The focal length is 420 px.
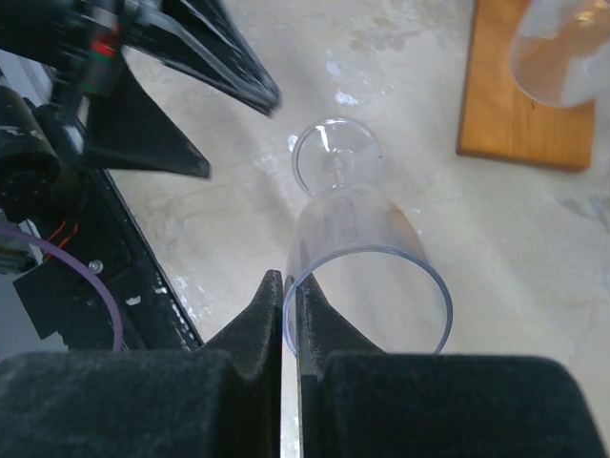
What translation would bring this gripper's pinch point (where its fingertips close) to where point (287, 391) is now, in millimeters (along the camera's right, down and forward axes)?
(1, 21, -50)

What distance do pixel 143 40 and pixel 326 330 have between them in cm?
15.2

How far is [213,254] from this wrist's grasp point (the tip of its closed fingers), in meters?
0.27

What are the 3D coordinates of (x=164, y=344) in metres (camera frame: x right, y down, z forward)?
(-0.134, 0.110, 0.387)

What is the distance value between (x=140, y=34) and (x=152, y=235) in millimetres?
267

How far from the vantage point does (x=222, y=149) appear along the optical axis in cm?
42.5

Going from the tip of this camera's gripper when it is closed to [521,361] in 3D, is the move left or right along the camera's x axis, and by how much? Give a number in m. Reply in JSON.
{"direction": "right", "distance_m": 0.024}

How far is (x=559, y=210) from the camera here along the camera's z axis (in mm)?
403

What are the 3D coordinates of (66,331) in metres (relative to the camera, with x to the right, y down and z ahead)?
(-0.229, 0.098, 0.386)

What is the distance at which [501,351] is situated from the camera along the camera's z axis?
381 mm

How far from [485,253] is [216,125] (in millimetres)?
296

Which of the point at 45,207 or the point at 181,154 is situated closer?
the point at 181,154

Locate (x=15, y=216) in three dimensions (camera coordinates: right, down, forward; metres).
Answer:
(-0.233, -0.010, 0.324)

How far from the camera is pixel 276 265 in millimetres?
401

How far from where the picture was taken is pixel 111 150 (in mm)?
240

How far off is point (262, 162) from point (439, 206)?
0.593 feet

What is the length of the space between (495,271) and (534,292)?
40 millimetres

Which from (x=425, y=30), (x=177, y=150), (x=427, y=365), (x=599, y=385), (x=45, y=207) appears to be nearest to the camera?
(x=427, y=365)

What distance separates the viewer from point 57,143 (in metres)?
0.41

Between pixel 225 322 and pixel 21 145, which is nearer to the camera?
pixel 21 145

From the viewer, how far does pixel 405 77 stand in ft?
1.42

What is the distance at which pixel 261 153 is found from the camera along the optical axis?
1.388 feet

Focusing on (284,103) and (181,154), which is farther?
(284,103)

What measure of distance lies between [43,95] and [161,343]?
298 millimetres

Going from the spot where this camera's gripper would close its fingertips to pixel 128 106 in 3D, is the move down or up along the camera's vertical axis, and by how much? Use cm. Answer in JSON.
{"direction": "up", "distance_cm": 9.4}

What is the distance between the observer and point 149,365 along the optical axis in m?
0.03

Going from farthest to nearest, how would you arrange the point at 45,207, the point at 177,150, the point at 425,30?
the point at 425,30 → the point at 45,207 → the point at 177,150
